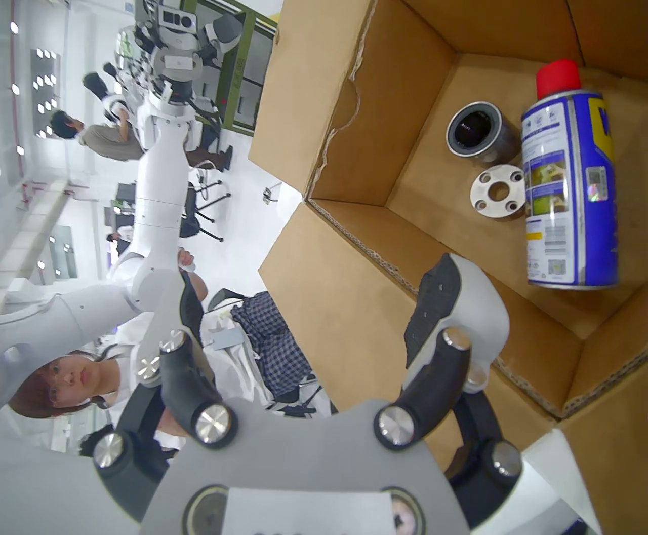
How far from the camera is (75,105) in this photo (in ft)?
13.55

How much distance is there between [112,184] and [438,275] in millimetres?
6618

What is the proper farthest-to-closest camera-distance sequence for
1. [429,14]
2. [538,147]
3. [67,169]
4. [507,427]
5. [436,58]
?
[67,169]
[436,58]
[429,14]
[538,147]
[507,427]

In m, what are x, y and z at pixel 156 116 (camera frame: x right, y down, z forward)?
(-0.273, -0.248, 0.403)

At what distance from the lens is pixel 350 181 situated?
0.33 meters

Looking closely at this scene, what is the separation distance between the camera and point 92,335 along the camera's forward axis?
15.04 inches

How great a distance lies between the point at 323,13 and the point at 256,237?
220.4cm

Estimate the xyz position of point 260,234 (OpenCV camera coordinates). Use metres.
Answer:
(-0.515, -0.235, 2.304)

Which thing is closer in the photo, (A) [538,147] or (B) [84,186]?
(A) [538,147]

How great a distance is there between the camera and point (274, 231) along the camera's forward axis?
211.1cm

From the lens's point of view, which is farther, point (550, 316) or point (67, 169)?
point (67, 169)

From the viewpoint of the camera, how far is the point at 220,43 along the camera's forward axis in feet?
1.09

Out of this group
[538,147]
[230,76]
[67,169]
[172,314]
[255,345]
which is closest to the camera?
[172,314]

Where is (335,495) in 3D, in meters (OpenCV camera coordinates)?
(0.004, 0.048, 0.046)

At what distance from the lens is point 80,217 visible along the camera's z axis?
184.11 inches

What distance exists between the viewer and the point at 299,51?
0.27 m

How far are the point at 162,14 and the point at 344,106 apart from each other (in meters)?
0.36

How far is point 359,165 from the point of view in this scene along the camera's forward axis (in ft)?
1.05

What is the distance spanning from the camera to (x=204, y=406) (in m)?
0.06

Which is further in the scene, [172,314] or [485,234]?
[485,234]

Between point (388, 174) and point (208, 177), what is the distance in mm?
3467

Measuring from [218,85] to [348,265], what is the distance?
6.222ft

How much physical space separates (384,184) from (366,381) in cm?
27.9
